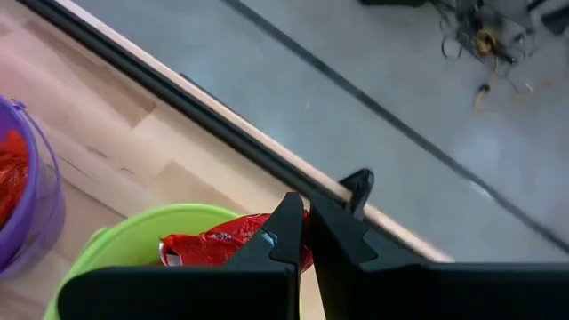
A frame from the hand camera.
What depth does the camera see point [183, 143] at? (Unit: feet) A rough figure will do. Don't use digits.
One foot
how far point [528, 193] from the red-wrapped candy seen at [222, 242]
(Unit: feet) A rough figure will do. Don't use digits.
Eight feet
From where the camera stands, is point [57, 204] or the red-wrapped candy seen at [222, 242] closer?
The red-wrapped candy seen at [222, 242]
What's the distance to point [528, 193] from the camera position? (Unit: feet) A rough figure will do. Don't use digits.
Six feet
